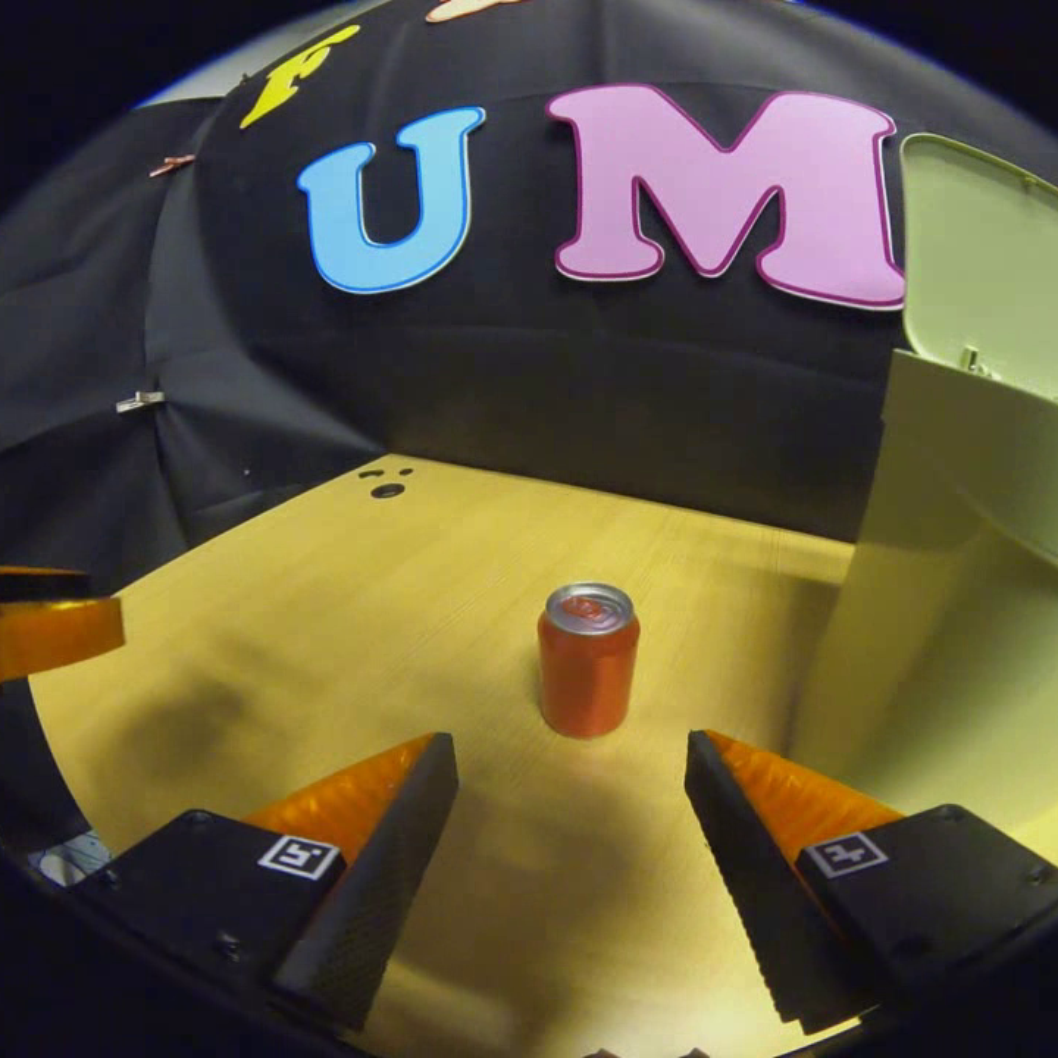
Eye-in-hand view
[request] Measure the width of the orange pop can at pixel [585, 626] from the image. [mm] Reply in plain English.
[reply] Edge to edge, the orange pop can at pixel [585, 626] spans 57 millimetres.
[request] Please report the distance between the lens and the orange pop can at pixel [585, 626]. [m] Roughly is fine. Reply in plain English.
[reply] Along the camera's viewing axis, the orange pop can at pixel [585, 626] is 0.27 metres out.
